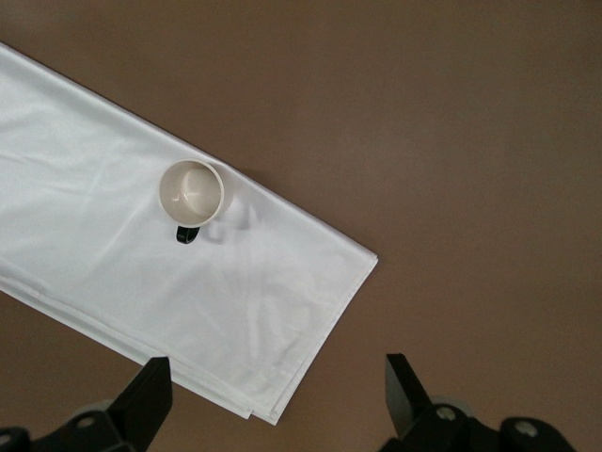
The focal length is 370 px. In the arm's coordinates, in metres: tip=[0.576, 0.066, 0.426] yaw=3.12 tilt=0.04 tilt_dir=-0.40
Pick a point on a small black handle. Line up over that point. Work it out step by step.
Small black handle: at (186, 234)
Where the gripper would land: (302, 237)
Offset right in the picture ≈ -0.166 m
Offset up in the picture ≈ 0.014 m
Picture right, in the arm's axes = (cos(yaw), sin(yaw)) = (cos(3.12), sin(3.12)) = (-1.000, 0.022)
Picture up, in the arm's axes = (-sin(yaw), cos(yaw)) = (-0.022, -1.000)
Move = offset right · picture right + offset up · picture up = -0.166 · (-1.000, 0.022) + 0.014 · (-0.022, -1.000) = (0.166, -0.018) m
New position = tip + move = (0.576, 0.066) + (0.166, -0.018) = (0.742, 0.048) m
Distance to move = √(0.166² + (-0.018)²) = 0.167 m
Lined up before the move (within 0.02 m)? 0.167 ≥ 0.02, so no
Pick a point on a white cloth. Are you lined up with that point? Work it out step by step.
White cloth: at (241, 305)
Where the gripper would land: (302, 237)
Offset right in the picture ≈ -0.102 m
Offset up in the picture ≈ -0.110 m
Picture right, in the arm's axes = (cos(yaw), sin(yaw)) = (cos(3.12), sin(3.12)) = (-1.000, 0.022)
Picture up, in the arm's axes = (-sin(yaw), cos(yaw)) = (-0.022, -1.000)
Move = offset right · picture right + offset up · picture up = -0.102 · (-1.000, 0.022) + (-0.110) · (-0.022, -1.000) = (0.104, 0.108) m
New position = tip + move = (0.576, 0.066) + (0.104, 0.108) = (0.680, 0.174) m
Distance to move = √(0.104² + 0.108²) = 0.150 m
Lined up (within 0.02 m)? 0.150 ≥ 0.02, so no
